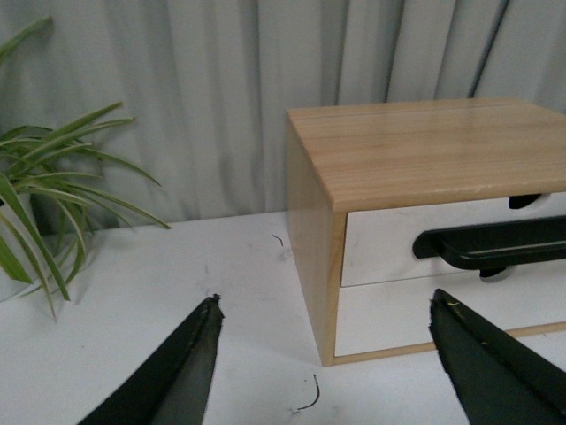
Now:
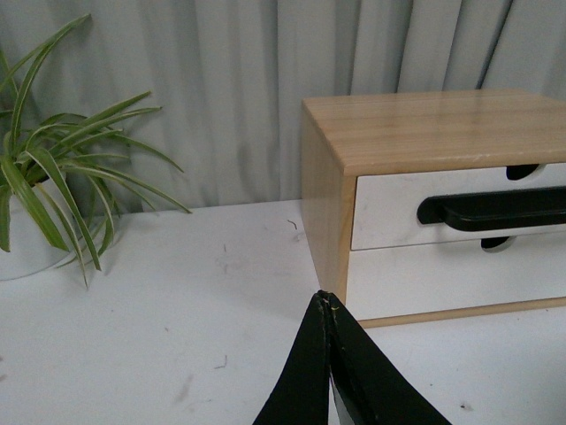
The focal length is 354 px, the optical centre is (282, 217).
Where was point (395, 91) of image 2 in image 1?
[385, 99]
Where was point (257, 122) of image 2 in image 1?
[239, 132]
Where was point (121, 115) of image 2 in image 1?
[90, 127]
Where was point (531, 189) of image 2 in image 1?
[534, 219]
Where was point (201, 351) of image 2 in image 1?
hidden
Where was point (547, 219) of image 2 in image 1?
[553, 254]
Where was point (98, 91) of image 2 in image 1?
[64, 101]
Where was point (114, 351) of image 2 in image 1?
[83, 396]
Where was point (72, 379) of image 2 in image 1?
out of view
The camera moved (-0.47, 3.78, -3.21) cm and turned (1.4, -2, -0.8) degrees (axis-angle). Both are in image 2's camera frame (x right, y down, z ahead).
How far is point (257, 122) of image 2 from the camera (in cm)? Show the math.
In image 1: (239, 132)
Lens distortion: small
With the camera's turn undone = (239, 132) rotated by (-1.4, 2, 0.8) degrees = (253, 141)
Shift in y = 141 - 122 = 19 px
Pixels from centre = 141 - 217 = -76 px
Depth = (focal length * move down - pixels from centre * move ahead) / shift = (354 * 3.78 - (-76) * (-3.21)) / 19 = (1338.12 - 243.96) / 19 = 1094.16 / 19 = 57.6 cm
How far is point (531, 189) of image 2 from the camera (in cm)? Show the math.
In image 1: (534, 219)
Lens distortion: small
With the camera's turn undone = (534, 219) rotated by (-1.4, 2, 0.8) degrees = (553, 232)
Shift in y = 232 - 189 = 43 px
Pixels from centre = 232 - 217 = 15 px
Depth = (focal length * move down - pixels from centre * move ahead) / shift = (354 * 3.78 - 15 * (-3.21)) / 43 = (1338.12 - (-48.15)) / 43 = 1386.27 / 43 = 32.2 cm
